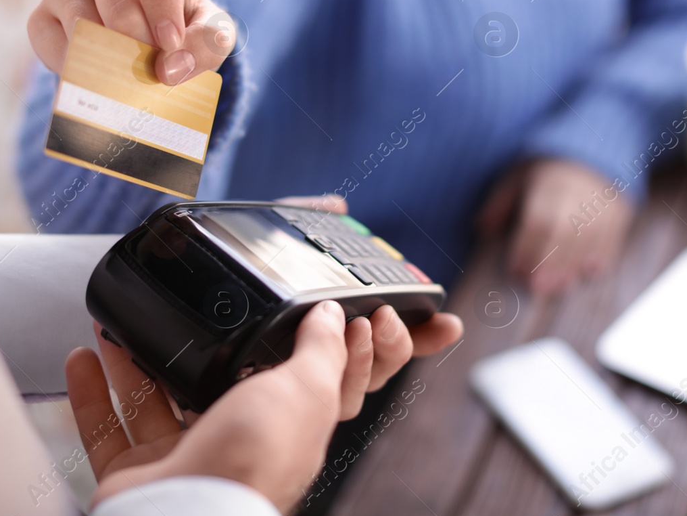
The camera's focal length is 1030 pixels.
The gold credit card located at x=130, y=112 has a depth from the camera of 19.5 inches.
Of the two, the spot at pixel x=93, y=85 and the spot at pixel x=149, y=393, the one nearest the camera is the spot at pixel x=93, y=85.
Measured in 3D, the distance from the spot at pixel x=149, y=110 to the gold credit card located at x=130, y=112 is 0.4 inches.
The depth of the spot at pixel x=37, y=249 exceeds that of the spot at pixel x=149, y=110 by 3.5 inches.
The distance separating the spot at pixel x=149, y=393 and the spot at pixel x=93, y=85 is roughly 7.3 inches.
